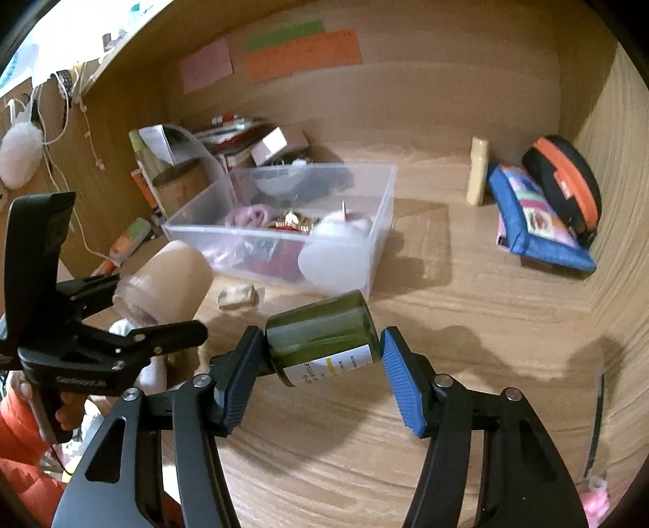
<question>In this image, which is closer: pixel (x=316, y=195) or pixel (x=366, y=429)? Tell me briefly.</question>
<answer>Pixel (x=366, y=429), I think.</answer>
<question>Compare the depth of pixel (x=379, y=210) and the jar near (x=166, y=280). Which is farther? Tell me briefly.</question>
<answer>Pixel (x=379, y=210) is the farther one.</answer>
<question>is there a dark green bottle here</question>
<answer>yes</answer>
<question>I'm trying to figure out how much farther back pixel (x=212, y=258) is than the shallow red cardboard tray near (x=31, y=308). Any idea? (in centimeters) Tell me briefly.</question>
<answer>I don't see the shallow red cardboard tray anywhere in the frame.</answer>
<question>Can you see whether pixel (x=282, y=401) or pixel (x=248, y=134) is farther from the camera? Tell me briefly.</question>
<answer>Pixel (x=248, y=134) is farther.</answer>
